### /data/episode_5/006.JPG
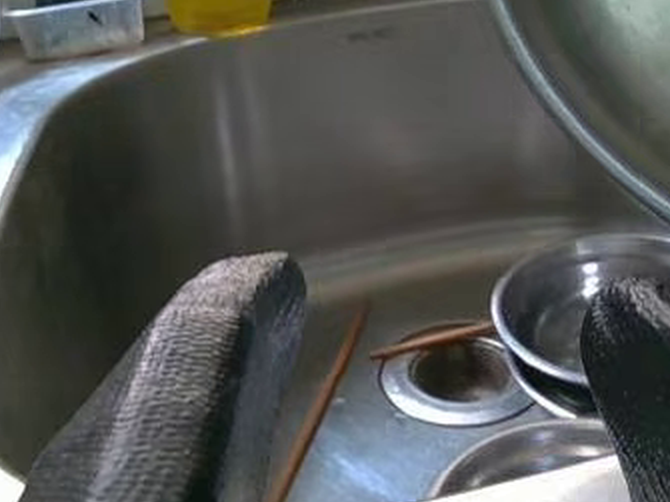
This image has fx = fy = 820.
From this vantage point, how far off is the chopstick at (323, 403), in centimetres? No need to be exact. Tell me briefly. I'd say 52 cm.
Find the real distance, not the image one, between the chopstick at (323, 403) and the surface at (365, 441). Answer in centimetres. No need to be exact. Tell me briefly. Somewhere around 4 cm.
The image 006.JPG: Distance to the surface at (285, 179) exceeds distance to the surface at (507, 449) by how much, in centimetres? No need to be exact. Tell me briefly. 19 cm farther.
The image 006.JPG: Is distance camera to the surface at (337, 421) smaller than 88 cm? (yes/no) yes
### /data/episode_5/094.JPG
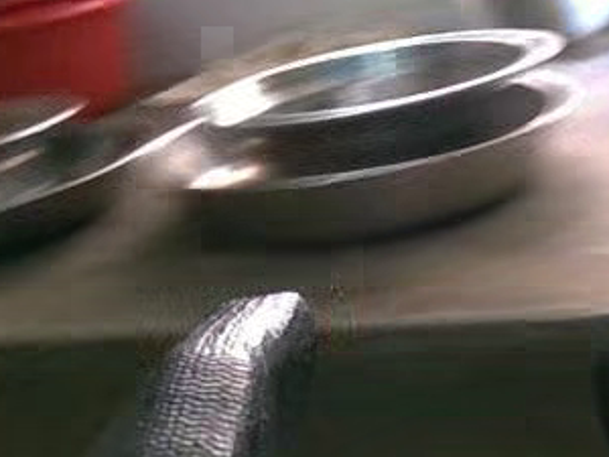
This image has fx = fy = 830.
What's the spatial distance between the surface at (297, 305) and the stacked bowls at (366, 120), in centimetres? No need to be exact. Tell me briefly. Approximately 20 cm.
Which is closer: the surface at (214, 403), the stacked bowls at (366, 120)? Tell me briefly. The surface at (214, 403) is in front.
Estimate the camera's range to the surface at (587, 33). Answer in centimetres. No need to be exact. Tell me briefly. Maybe 64 cm.
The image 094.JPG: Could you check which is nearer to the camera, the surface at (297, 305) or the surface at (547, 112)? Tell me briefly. Closer: the surface at (297, 305)
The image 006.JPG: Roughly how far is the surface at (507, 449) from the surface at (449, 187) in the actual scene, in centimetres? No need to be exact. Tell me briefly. Straight line: 27 cm.
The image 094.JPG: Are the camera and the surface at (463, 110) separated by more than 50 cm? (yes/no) no
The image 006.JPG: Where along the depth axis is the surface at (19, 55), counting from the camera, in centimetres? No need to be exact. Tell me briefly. Estimated at 54 cm.
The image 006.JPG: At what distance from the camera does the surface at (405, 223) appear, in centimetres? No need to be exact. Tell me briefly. Somewhere near 63 cm.
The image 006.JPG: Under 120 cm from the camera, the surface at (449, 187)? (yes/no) yes
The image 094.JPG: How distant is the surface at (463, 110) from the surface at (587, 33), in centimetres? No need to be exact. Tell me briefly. It's about 39 cm.
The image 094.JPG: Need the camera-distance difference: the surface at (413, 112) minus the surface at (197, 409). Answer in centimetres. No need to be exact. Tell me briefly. Depth difference is 23 cm.
